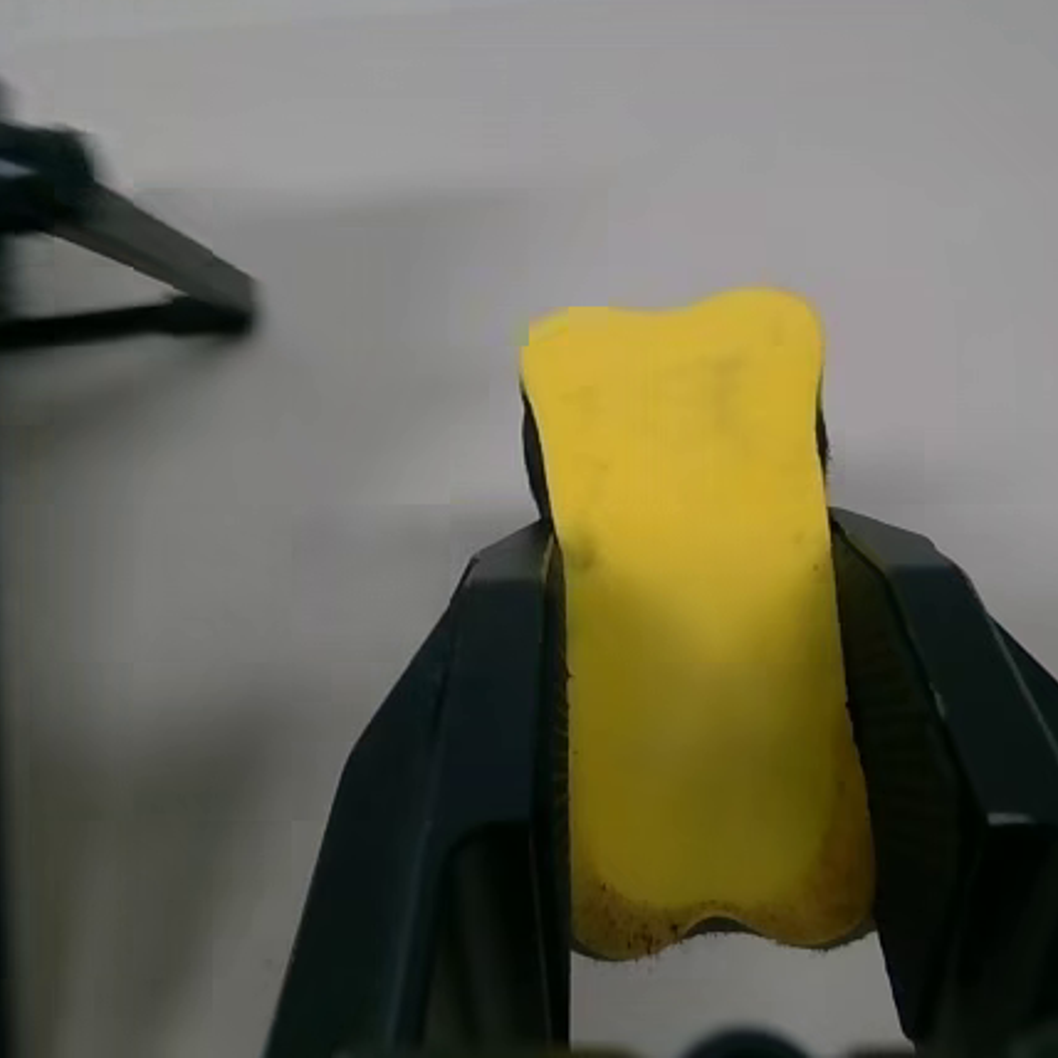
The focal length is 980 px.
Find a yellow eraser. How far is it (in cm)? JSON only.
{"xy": [715, 762], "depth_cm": 8.4}
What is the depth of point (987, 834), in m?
0.061
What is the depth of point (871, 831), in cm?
8.1
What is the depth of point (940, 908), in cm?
6.5
